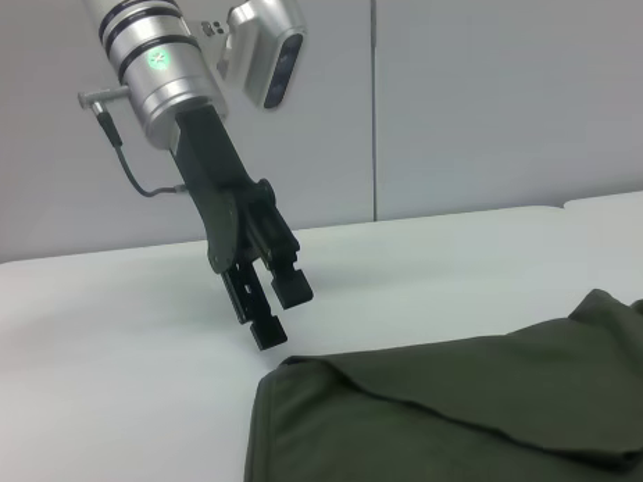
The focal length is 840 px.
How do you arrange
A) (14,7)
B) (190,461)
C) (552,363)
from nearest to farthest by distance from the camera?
(190,461) < (552,363) < (14,7)

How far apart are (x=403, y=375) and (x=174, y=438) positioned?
0.142 metres

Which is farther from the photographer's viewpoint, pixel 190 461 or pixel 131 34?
pixel 131 34

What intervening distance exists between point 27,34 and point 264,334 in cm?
38.8

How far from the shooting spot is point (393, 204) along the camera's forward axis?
0.908 m

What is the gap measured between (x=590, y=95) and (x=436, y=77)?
0.625ft

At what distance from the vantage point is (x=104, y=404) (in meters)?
0.512

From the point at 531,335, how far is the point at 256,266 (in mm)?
264

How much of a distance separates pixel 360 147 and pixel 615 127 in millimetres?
309

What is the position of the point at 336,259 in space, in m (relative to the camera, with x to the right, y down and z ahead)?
(0.014, 0.017, 0.777)

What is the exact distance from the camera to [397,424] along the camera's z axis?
1.513 feet

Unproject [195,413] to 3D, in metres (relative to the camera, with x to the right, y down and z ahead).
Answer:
(-0.075, 0.102, 0.497)

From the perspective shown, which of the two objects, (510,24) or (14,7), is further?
(510,24)

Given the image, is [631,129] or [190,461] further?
[631,129]

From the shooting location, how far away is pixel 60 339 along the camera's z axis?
2.004 ft

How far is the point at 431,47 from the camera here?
87.0cm

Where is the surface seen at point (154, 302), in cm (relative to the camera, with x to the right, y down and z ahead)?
(-13.5, 5.0, 68.4)

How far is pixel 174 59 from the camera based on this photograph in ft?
1.813

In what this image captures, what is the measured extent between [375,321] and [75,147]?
0.353 meters

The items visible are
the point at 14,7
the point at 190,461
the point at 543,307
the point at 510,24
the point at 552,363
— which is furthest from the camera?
the point at 510,24

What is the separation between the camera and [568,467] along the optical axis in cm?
40.8

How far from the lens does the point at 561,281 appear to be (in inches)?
27.32

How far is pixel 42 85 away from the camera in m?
0.774
